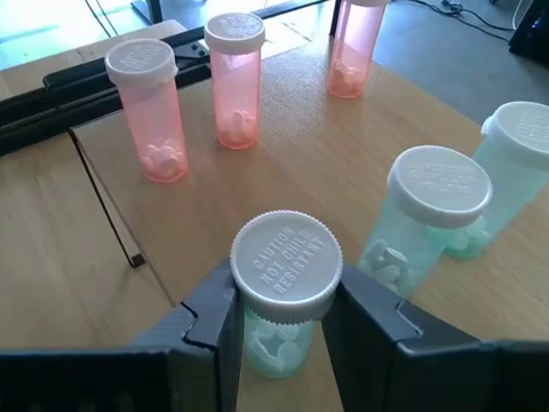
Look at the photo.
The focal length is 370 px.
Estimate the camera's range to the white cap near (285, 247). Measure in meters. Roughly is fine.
About 0.09 m
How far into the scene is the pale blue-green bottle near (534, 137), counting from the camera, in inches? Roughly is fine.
About 4 in
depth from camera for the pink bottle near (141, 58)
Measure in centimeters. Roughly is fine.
About 14 cm
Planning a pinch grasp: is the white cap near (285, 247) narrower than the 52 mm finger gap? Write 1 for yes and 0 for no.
1
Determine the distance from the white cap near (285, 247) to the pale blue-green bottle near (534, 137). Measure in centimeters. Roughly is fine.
About 9 cm
